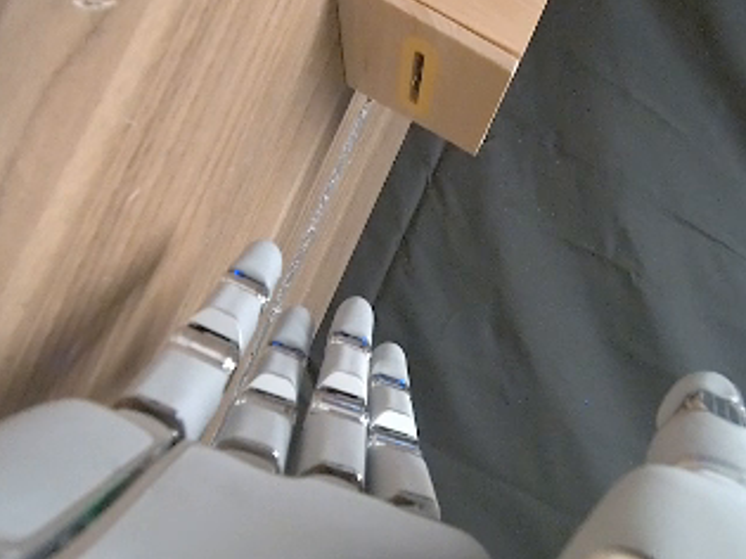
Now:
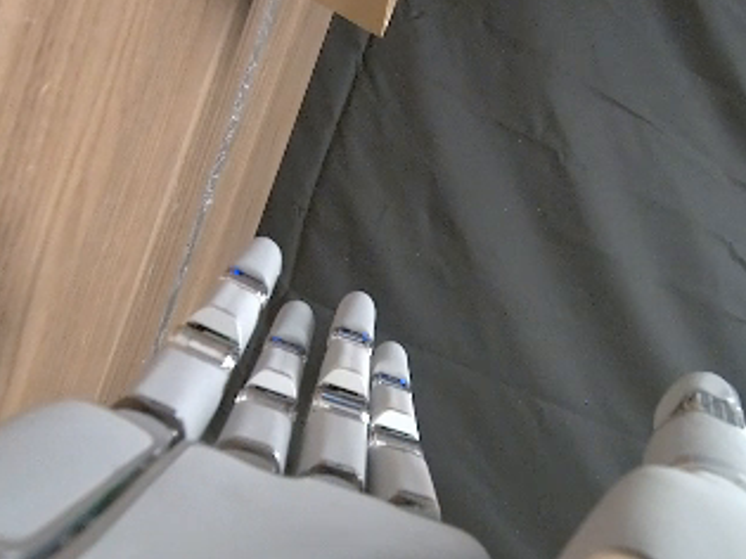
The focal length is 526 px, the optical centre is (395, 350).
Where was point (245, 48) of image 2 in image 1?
[330, 162]
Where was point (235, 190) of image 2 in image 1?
[303, 294]
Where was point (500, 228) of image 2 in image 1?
[569, 346]
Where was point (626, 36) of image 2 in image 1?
[700, 162]
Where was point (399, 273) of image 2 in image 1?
[460, 387]
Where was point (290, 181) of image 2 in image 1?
[353, 288]
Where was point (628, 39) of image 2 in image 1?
[703, 165]
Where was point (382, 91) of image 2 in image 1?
[450, 206]
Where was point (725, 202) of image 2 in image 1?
out of view
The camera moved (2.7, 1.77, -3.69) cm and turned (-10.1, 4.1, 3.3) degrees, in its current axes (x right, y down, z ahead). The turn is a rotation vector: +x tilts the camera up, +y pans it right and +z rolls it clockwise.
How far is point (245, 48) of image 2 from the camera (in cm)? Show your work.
Match in image 1: (330, 162)
Lens distortion: small, but non-square pixels can throw off triangulation
Depth ≈ 36.4 cm
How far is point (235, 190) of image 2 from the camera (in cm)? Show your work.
Match in image 1: (303, 294)
Lens distortion: small, but non-square pixels can throw off triangulation
Depth ≈ 47.9 cm
